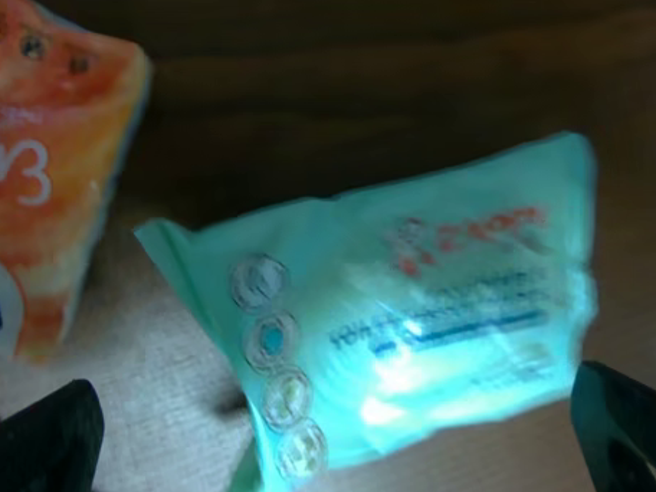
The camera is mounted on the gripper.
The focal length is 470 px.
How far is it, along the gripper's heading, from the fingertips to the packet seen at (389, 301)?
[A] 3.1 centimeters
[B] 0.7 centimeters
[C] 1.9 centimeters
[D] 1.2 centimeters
A
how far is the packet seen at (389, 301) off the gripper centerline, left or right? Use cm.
right: 1.6 centimeters
